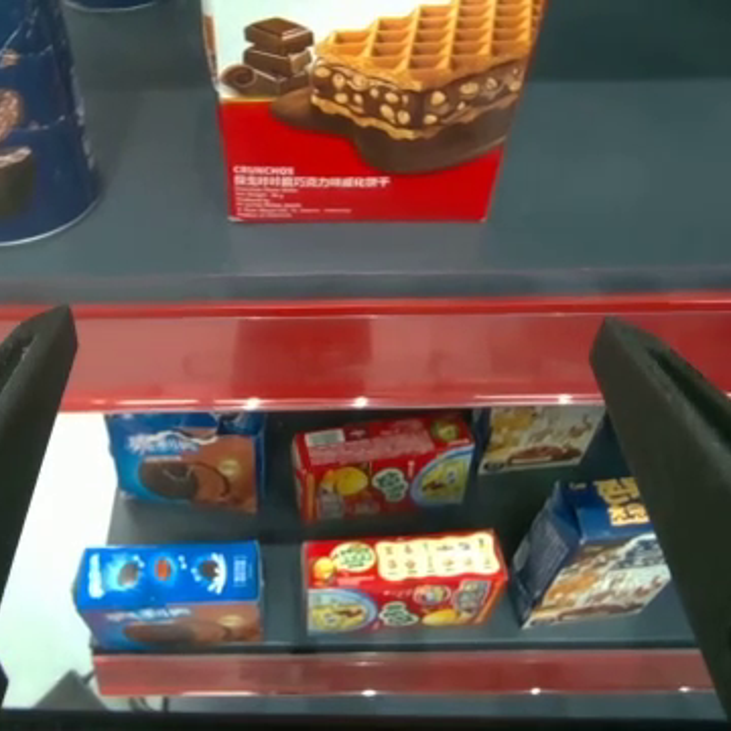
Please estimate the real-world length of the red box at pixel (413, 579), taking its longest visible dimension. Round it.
15 cm
